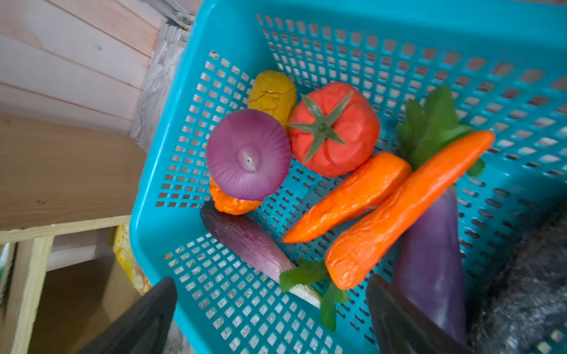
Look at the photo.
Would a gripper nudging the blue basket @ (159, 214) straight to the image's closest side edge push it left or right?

Left.

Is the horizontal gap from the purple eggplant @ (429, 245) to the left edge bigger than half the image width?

Yes.

